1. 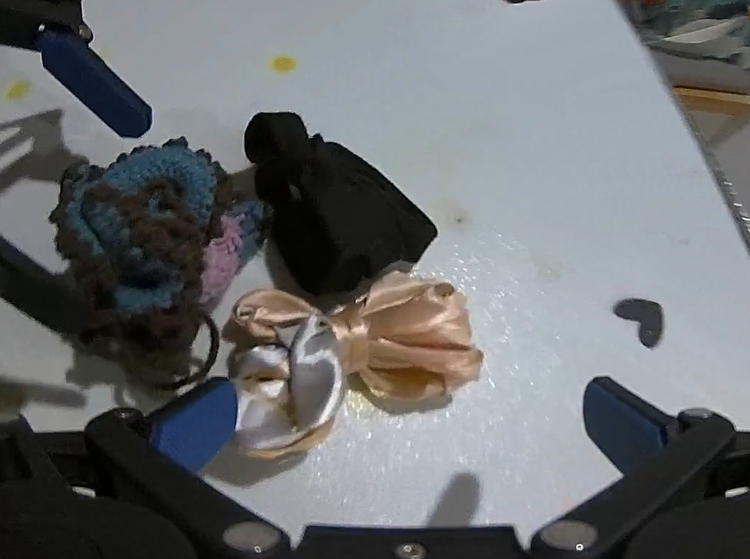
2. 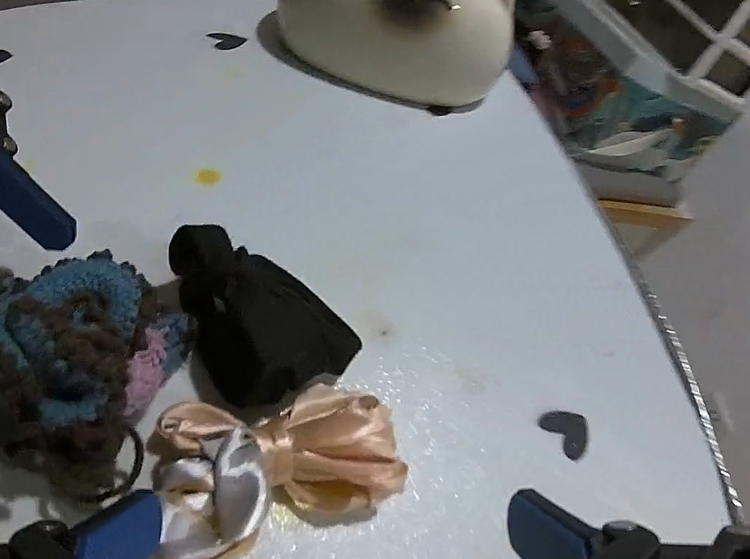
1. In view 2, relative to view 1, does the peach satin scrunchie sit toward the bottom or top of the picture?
Bottom.
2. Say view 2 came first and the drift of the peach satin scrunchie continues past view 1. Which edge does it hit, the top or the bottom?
The top.
